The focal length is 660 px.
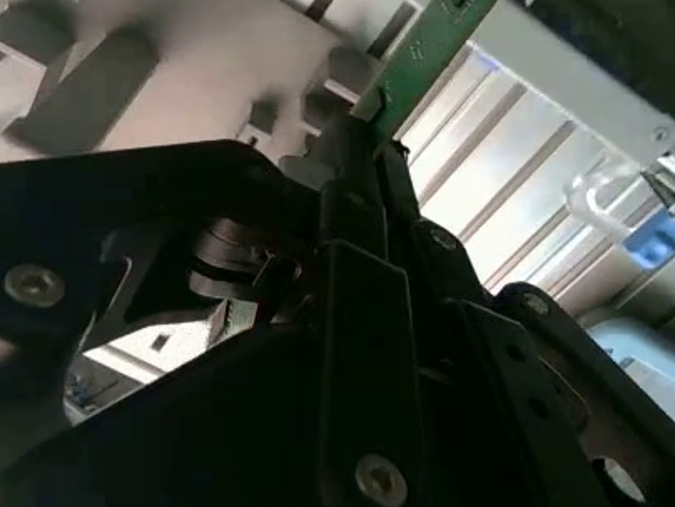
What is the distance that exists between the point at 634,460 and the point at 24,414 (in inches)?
3.41

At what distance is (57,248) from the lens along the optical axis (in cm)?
8.0

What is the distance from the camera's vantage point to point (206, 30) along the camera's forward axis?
1.130ft

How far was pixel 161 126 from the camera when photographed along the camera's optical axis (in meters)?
0.377

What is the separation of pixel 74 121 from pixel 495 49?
0.558 feet

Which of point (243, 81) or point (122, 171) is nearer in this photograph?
point (122, 171)

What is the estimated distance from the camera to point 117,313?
3.96 inches

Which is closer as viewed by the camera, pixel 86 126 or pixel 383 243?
pixel 383 243

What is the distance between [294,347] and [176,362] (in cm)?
43.2

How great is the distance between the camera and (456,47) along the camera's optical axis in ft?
0.506

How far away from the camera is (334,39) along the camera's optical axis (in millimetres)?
348

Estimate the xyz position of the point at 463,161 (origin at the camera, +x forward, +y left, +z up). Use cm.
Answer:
(39.6, -7.5, 5.5)

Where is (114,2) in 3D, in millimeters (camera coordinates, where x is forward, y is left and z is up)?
(334, 118, 132)

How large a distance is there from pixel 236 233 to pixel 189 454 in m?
0.045

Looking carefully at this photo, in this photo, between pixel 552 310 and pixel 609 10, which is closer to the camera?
pixel 552 310

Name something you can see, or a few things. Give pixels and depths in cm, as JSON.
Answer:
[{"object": "stick", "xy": [445, 25], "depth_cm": 15.5}]

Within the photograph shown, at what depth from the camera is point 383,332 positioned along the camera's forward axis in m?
0.089

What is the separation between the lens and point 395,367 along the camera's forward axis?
0.275ft
